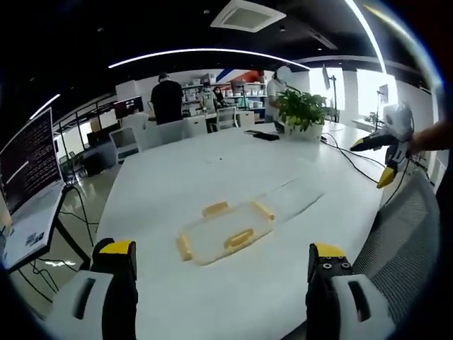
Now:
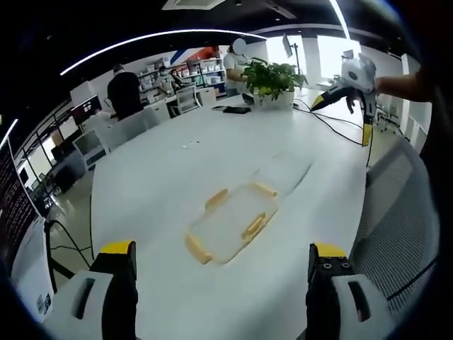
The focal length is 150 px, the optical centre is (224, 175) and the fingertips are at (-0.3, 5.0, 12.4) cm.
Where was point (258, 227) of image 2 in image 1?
[244, 241]
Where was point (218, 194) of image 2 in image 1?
[216, 205]
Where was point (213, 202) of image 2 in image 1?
[212, 212]
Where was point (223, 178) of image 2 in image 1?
[229, 193]
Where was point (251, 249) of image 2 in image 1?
[232, 259]
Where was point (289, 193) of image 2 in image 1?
[290, 218]
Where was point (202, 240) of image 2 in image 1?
[190, 241]
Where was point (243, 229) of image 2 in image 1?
[226, 239]
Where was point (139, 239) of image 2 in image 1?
[139, 230]
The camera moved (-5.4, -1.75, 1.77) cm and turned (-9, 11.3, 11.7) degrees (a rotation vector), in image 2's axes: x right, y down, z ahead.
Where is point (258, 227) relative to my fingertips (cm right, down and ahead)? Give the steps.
In image 1: (244, 241)
Lens distortion: small
With the camera's turn undone = (244, 241) rotated by (9, -11.3, -11.7) degrees = (224, 212)
Disparity in x = 224 - 258 = -34 px
Pixels from centre = 224 - 224 = 0 px
Depth = (focal length * move right - pixels from centre * move ahead) / disparity = (150 * (-5.4) - 0 * 1.77) / (-34) = (-810 - 0) / (-34) = -810 / (-34) = 23.8 cm
Right of the camera ~ 5.8 cm
Down from the camera ~ 8.7 cm
From the fingertips = (right, down, depth) - fingertips = (5.8, 8.7, 23.8) - (-0.3, 5.0, 12.4) = (6.1, 3.7, 11.4) cm
Between the fingers? no
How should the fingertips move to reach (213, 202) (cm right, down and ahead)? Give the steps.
In image 1: (212, 212)
Lens distortion: small
With the camera's turn undone = (212, 212) rotated by (9, -11.3, -11.7) degrees = (188, 193)
Disparity in x = 188 - 213 = -25 px
Pixels from centre = 188 - 224 = -36 px
Depth = (focal length * move right - pixels from centre * move ahead) / disparity = (150 * (-5.4) - (-36) * 1.77) / (-25) = (-810 - (-63.72)) / (-25) = -746.28 / (-25) = 29.9 cm
Right of the camera ~ -2.2 cm
Down from the camera ~ 5.6 cm
From the fingertips = (right, down, depth) - fingertips = (-2.2, 5.6, 29.9) - (-0.3, 5.0, 12.4) = (-1.9, 0.6, 17.5) cm
Between the fingers? no
